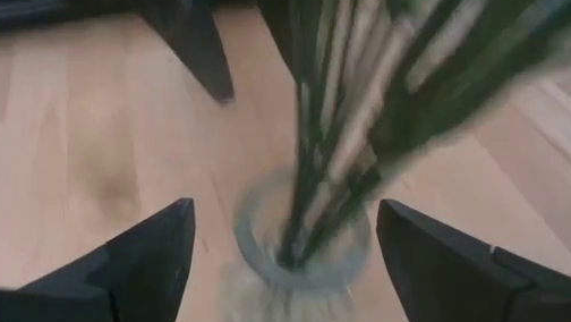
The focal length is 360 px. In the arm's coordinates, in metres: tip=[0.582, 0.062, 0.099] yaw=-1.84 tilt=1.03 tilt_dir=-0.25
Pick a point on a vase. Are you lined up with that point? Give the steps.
Vase: pixel (287, 306)
Spot straight below the gripper: (282, 307)
Gap right in the image ≈ 0.002 m
Gap up in the image ≈ 0.001 m
Image right, in the arm's axes = (cos(yaw), sin(yaw)) = (cos(-1.84), sin(-1.84)) = (-0.266, -0.964)
Image up, in the arm's axes = (-sin(yaw), cos(yaw)) = (0.964, -0.266)
Move = gap right · image right + gap up · image up = 0.002 · (-0.266, -0.964) + 0.001 · (0.964, -0.266) = (0.000, -0.002) m
New position = tip + move = (0.582, 0.062) + (0.000, -0.002) = (0.582, 0.060) m
Length of the move = √(0.000² + (-0.002)²) = 0.002 m
Lined up (within 0.02 m)? 0.002 < 0.02, so yes
